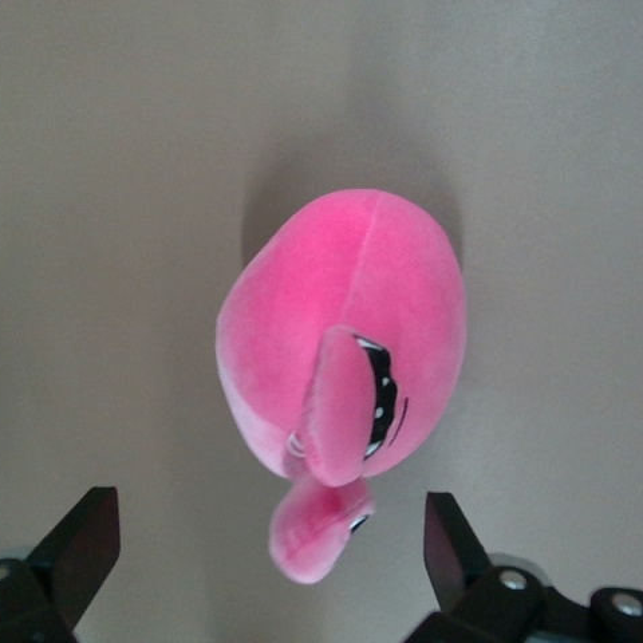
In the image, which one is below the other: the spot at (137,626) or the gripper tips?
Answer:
The spot at (137,626).
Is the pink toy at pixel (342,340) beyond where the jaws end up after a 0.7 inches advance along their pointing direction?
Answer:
Yes.
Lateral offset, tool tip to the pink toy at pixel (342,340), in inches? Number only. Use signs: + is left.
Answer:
-1.0
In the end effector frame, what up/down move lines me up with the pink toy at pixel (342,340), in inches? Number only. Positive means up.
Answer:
2.1
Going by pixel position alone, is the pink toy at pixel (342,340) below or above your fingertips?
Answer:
Above.
